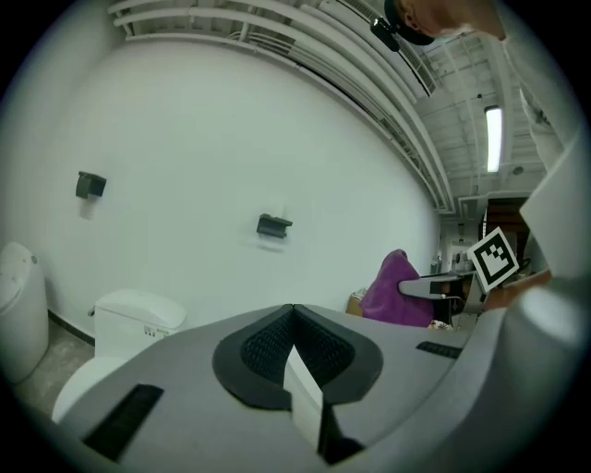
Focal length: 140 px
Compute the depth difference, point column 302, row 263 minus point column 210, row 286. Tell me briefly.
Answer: Roughly 24.3 centimeters.
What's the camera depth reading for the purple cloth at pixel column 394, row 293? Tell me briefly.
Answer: I'd say 20.9 centimeters.
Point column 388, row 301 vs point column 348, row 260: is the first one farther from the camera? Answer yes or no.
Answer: No
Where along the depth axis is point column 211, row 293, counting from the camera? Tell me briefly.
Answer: It's roughly 68.1 centimeters from the lens.
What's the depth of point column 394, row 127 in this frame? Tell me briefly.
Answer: 122.4 centimeters from the camera.
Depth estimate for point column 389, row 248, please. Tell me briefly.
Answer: 141.2 centimeters, roughly.
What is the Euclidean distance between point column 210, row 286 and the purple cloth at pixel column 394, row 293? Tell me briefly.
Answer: Around 81.3 centimeters.
